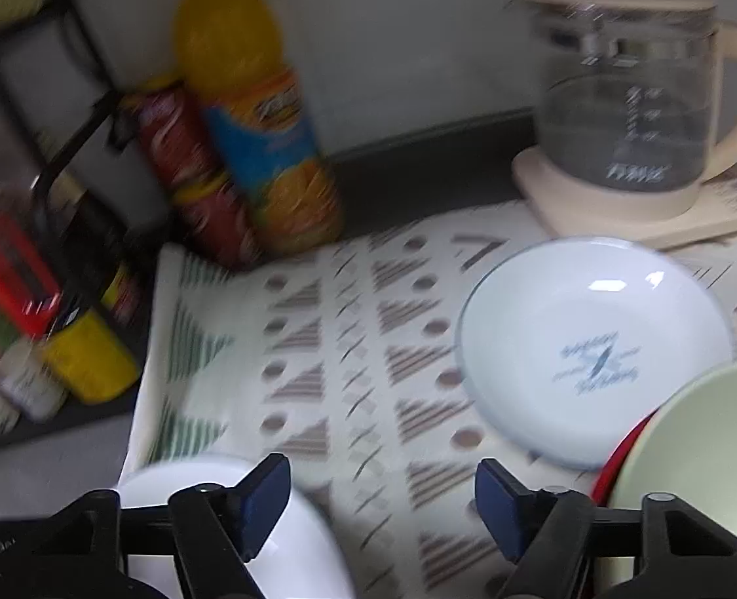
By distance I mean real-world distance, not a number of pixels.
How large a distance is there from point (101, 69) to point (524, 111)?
0.41 m

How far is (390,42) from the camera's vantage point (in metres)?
0.40

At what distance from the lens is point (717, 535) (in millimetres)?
63

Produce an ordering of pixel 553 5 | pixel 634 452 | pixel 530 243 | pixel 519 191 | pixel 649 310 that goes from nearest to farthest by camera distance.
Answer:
pixel 634 452 → pixel 553 5 → pixel 649 310 → pixel 530 243 → pixel 519 191

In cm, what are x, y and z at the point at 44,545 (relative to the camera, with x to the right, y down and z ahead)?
(-5.8, 4.1, 6.3)

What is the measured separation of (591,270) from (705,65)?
178mm

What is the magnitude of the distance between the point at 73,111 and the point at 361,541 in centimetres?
43.6

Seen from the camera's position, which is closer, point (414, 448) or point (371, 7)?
point (414, 448)

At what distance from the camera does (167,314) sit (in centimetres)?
35.2

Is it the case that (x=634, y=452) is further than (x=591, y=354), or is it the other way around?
(x=591, y=354)

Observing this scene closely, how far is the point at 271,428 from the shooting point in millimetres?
312

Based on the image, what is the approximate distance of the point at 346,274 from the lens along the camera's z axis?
15.87 inches

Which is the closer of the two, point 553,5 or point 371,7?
point 553,5

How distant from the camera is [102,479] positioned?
12.74 inches

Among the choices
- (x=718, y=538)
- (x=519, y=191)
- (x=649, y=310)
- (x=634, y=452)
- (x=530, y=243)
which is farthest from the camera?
(x=519, y=191)

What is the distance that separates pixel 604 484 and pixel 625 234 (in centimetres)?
22.9

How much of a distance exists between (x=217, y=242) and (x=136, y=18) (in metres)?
0.23

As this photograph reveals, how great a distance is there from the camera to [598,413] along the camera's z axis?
25.9cm

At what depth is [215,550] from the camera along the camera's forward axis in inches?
2.64

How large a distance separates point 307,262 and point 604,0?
12.31 inches

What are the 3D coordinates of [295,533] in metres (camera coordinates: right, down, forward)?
(-0.038, 0.116, 0.222)

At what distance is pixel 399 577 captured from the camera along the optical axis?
0.22 m

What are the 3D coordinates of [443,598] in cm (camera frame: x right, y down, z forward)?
(3.7, 14.8, 20.8)
